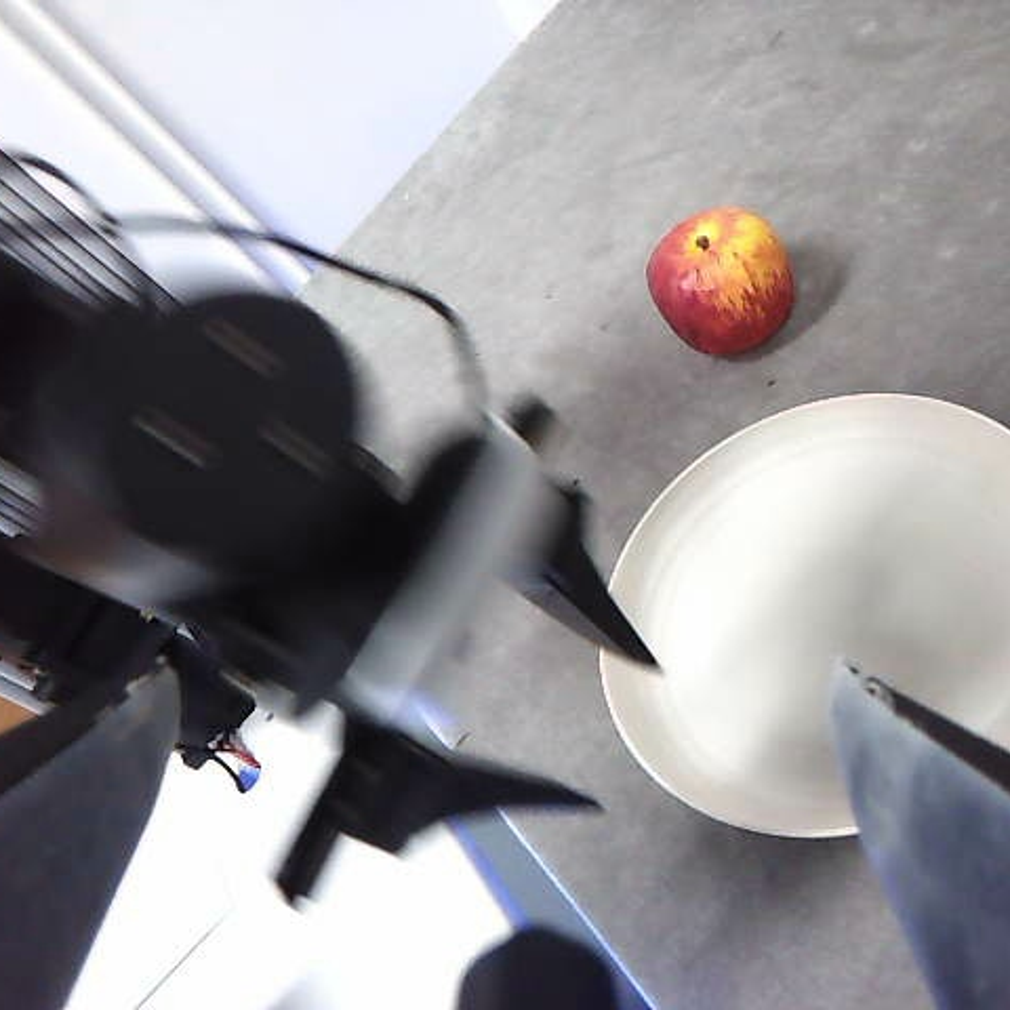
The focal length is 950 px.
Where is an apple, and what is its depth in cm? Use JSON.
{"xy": [722, 283], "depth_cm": 47.9}
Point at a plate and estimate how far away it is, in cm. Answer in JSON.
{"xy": [884, 531], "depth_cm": 41.3}
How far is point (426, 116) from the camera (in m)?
1.524
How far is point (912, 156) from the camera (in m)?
0.529
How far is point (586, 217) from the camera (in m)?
0.688
